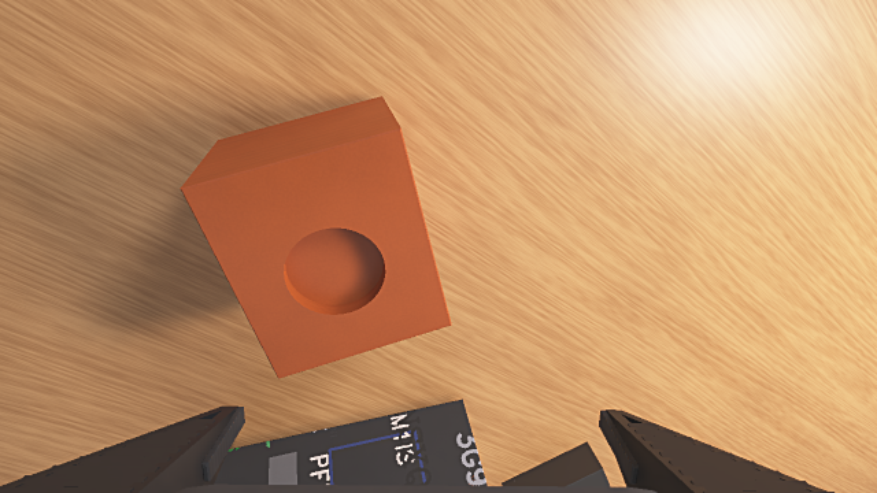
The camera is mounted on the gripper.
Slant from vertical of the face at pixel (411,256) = 90°
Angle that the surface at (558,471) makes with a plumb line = 0°
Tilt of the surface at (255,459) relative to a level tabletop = 75°
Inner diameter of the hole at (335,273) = 1.4 inches
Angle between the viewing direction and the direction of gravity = 29°
